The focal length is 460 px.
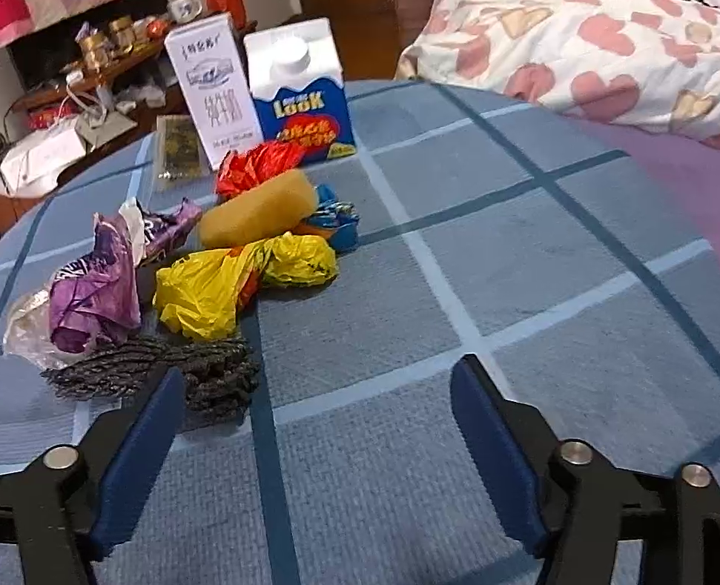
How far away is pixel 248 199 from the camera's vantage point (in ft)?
0.841

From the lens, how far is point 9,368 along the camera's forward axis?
0.239 m

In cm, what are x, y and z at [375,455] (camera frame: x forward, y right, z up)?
(18.5, 0.8, -6.9)

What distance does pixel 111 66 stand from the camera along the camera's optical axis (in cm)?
112.8

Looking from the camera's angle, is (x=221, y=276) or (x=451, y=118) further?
(x=451, y=118)

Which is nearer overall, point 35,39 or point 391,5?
point 35,39

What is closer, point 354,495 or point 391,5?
point 354,495

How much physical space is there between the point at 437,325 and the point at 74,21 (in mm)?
1711

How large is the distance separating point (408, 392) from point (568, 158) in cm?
21.7

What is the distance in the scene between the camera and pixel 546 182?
0.952 ft

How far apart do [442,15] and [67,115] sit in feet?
3.848

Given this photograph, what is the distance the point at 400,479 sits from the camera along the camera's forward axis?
0.175 m

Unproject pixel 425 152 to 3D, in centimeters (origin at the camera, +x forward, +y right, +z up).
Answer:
(34.5, 5.3, 10.8)

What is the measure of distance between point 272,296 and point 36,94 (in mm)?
1472

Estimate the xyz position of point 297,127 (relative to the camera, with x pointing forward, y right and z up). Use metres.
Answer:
(0.347, -0.048, 0.132)

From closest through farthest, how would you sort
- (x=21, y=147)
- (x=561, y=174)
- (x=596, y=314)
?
(x=596, y=314)
(x=561, y=174)
(x=21, y=147)

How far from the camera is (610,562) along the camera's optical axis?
5.3 centimetres

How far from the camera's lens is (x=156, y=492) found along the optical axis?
7.07 inches

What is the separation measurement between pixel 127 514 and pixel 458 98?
1.368 ft

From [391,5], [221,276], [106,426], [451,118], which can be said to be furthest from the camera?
[391,5]

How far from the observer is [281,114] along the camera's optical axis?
0.337m

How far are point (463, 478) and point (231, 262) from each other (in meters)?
0.159

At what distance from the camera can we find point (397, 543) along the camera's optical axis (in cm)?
15.4
